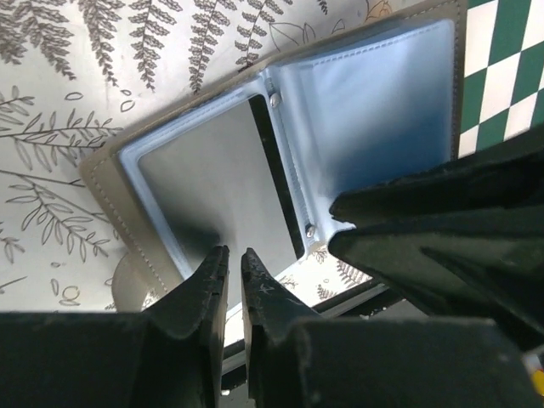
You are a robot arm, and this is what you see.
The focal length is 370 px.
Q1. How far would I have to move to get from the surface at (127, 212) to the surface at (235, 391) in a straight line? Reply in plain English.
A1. Going straight from the surface at (127, 212) to the surface at (235, 391) covers 0.138 meters.

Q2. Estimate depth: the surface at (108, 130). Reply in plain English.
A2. The camera is separated from the surface at (108, 130) by 0.118 meters.

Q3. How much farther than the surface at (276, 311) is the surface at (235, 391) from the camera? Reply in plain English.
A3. The depth offset of the surface at (235, 391) relative to the surface at (276, 311) is 0.128 meters.

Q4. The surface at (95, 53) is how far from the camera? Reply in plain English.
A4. The distance from the camera to the surface at (95, 53) is 0.108 meters.

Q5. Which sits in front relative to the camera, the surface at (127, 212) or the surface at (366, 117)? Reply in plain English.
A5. In the comparison between the surface at (127, 212) and the surface at (366, 117), the closer to the camera is the surface at (127, 212).

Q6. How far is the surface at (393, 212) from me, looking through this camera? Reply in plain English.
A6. The surface at (393, 212) sits 0.165 meters from the camera.

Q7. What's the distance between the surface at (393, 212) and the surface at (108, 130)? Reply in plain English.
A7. distance from the surface at (393, 212) to the surface at (108, 130) is roughly 0.121 meters

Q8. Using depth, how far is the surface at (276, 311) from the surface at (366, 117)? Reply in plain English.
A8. The surface at (276, 311) and the surface at (366, 117) are 0.096 meters apart.

